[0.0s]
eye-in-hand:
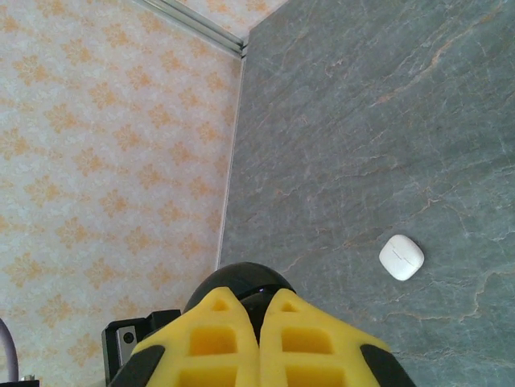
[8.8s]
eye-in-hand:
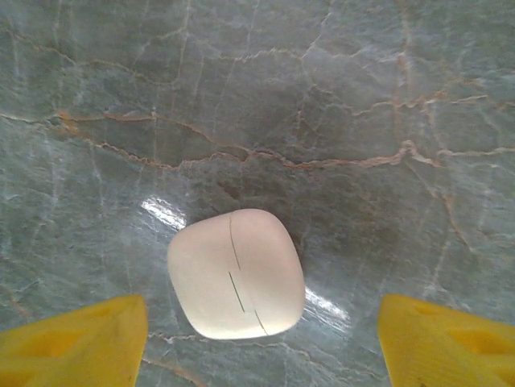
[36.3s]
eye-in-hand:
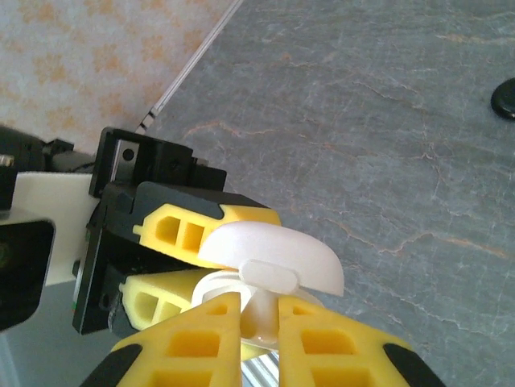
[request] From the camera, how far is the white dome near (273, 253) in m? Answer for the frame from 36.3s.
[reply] 0.088 m
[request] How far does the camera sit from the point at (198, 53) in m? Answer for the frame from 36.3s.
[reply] 0.621 m
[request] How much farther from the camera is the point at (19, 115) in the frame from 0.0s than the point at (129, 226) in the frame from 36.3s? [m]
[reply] 0.432 m
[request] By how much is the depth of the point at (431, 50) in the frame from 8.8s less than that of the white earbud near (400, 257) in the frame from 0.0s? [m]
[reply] 0.258 m
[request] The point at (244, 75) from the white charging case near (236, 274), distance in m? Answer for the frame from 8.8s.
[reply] 0.066 m
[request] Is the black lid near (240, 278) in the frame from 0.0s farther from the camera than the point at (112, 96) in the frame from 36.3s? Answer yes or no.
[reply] no
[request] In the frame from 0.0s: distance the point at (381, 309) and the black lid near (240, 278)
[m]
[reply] 0.335 m
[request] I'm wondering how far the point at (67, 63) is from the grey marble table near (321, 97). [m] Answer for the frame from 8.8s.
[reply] 0.092 m
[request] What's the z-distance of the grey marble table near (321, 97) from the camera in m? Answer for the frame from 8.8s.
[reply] 0.105 m
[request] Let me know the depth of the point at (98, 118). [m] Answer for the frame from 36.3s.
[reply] 0.637 m
